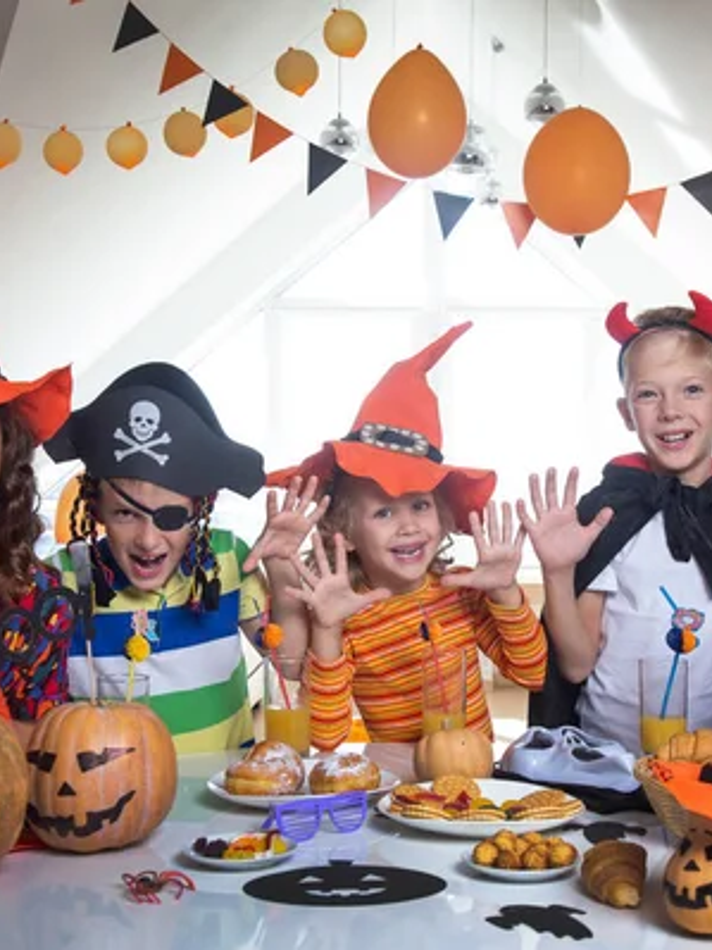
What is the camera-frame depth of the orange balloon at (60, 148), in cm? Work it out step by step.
Edge pixels: (46, 137), (80, 164)
Real size parallel to the image plane: about 13.9 cm
Size in the image = sqrt((80 - 46)^2 + (164 - 137)^2) = 43 px
Focal length: about 1490 px
Depth = focal length * real size / size in the image = 1490 * 13.9 / 43 = 481.7 cm
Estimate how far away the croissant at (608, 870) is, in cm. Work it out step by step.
Edge pixels: (612, 839), (612, 907)
Real size parallel to the image plane: about 6.9 cm
Size in the image = 907 - 839 = 68 px
Depth = focal length * real size / size in the image = 1490 * 6.9 / 68 = 151.2 cm
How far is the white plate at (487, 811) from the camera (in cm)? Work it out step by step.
Edge pixels: (377, 814), (583, 803)
Real size parallel to the image plane: about 24.0 cm
Size in the image = sqrt((583 - 377)^2 + (814 - 803)^2) = 206 px
Depth = focal length * real size / size in the image = 1490 * 24.0 / 206 = 173.6 cm
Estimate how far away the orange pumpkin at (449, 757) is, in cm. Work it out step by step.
Edge pixels: (413, 756), (493, 753)
Real size parallel to the image plane: about 10.8 cm
Size in the image = sqrt((493 - 413)^2 + (756 - 753)^2) = 80 px
Depth = focal length * real size / size in the image = 1490 * 10.8 / 80 = 201.2 cm
